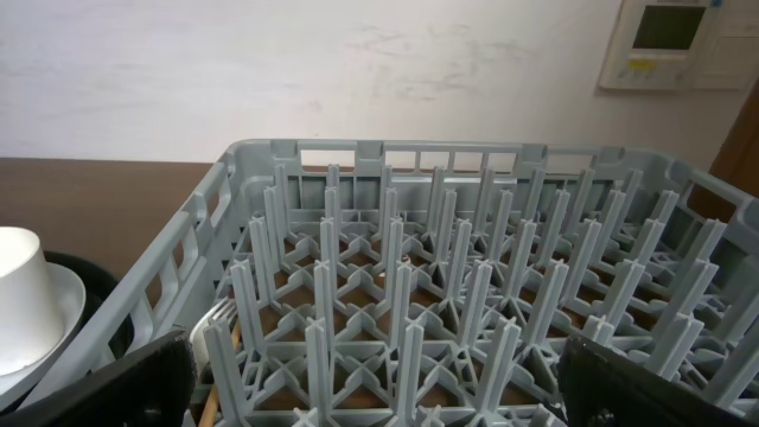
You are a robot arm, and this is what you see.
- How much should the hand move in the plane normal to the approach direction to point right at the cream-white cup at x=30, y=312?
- 22.1 cm to the left / 8.8 cm down
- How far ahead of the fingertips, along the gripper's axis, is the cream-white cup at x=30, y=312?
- approx. 12.1 cm
